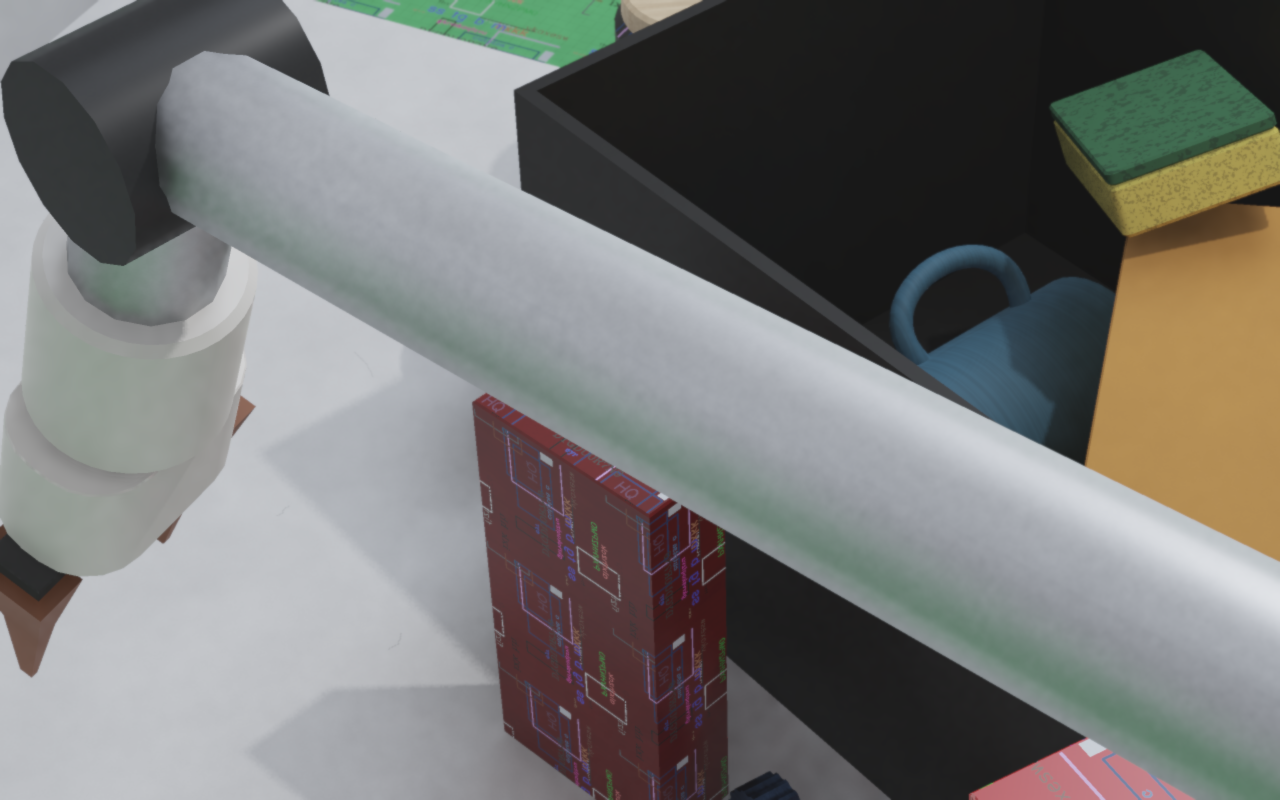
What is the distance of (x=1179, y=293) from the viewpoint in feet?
3.31

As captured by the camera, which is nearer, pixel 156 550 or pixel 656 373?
pixel 656 373

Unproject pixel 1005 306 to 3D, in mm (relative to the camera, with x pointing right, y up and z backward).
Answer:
(175, 45, -1253)

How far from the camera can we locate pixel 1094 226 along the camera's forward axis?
1.25 m

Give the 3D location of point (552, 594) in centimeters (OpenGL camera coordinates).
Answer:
(-3.3, -7.2, -97.6)

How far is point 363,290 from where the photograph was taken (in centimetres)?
62.4

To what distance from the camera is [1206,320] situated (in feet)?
3.27

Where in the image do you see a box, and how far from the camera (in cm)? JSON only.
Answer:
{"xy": [603, 616], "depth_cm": 95.7}

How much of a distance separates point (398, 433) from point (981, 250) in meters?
0.28

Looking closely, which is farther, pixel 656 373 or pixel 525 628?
pixel 525 628

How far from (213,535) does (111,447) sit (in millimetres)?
367

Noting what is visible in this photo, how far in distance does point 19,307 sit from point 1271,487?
2.096 feet

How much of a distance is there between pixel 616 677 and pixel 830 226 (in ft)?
0.98

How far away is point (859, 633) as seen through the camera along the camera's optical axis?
0.99 metres

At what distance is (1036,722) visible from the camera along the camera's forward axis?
3.021 ft

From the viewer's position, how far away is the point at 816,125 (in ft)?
3.76

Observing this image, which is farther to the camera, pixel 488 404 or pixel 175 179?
pixel 488 404

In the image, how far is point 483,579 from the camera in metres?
1.13
